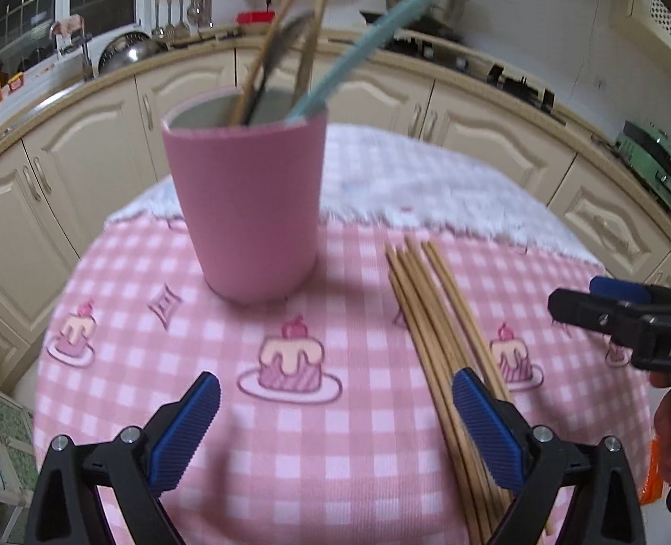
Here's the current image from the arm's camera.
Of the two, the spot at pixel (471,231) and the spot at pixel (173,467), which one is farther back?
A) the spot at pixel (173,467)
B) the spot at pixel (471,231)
B)

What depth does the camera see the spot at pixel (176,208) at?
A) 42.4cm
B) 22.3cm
B)

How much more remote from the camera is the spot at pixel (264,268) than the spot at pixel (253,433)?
3.0cm

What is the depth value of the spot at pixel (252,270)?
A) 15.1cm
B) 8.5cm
A)

